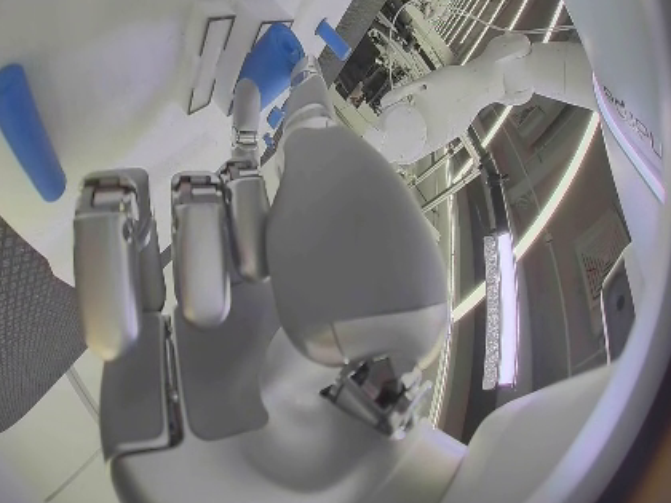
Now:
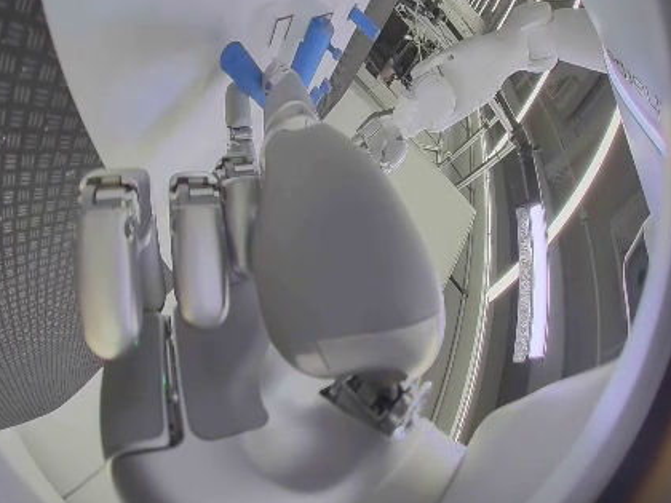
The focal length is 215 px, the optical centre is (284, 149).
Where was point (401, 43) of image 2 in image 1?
[372, 68]
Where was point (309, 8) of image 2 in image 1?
[262, 11]
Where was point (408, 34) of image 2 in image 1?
[378, 58]
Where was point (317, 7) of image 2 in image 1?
[273, 11]
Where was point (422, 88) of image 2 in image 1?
[393, 118]
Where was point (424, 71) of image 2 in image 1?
[395, 99]
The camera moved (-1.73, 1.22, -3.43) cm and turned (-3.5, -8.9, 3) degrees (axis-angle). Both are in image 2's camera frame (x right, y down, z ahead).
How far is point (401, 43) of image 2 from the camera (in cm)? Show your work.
Match in image 1: (372, 68)
Lens distortion: too large to triangulate
Estimated depth ≈ 163.5 cm
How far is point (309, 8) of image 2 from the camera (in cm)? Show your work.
Match in image 1: (262, 11)
Lens distortion: too large to triangulate
Estimated depth ≈ 17.3 cm
